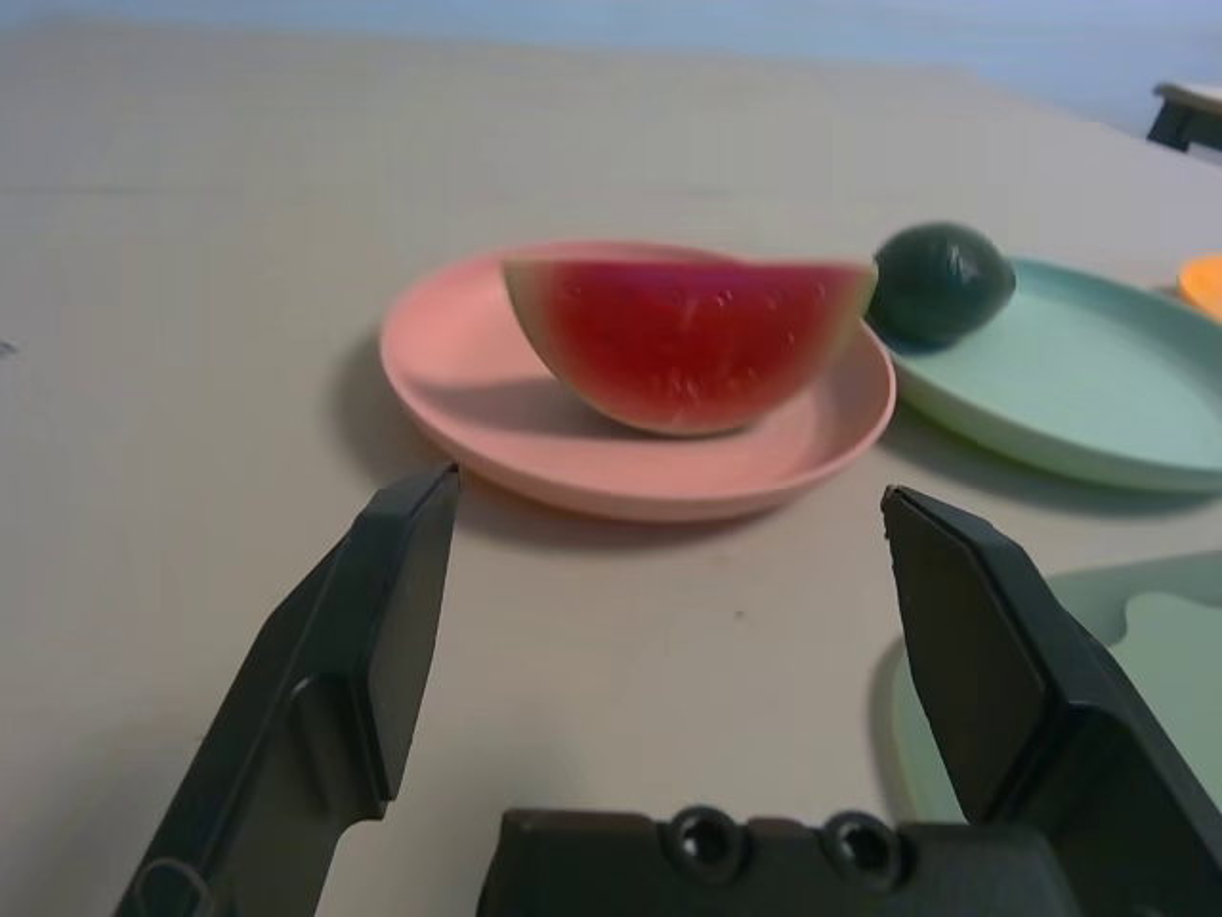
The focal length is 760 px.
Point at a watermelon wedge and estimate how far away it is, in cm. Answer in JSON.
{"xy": [680, 348], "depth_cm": 23.7}
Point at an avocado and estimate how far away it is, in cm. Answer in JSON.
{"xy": [944, 277], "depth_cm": 32.1}
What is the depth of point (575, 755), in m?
0.171
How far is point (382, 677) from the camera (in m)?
0.086
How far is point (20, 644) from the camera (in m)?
0.187
